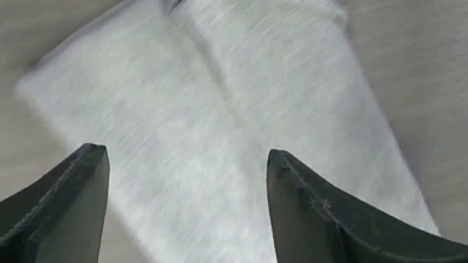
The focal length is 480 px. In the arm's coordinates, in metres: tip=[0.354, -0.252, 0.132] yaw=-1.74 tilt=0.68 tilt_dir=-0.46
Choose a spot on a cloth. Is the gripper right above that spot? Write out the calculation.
Cloth: at (226, 64)
Going straight down, the gripper lands at: (139, 82)
Error right in the picture: about 0.049 m
Error up in the picture: about 0.008 m
Picture right, in the arm's axes = (cos(yaw), sin(yaw)) = (cos(-1.74), sin(-1.74)) = (-0.168, -0.986)
Picture up, in the arm's axes = (-sin(yaw), cos(yaw)) = (0.986, -0.168)
Move = error right * picture right + error up * picture up = 0.049 * (-0.168, -0.986) + 0.008 * (0.986, -0.168) = (0.000, -0.050) m
New position = tip + move = (0.354, -0.252) + (0.000, -0.050) = (0.354, -0.302) m
Length of the move = sqrt(0.000^2 + (-0.050)^2) = 0.050 m
Lined up (within 0.02 m)? 0.050 >= 0.02, so no
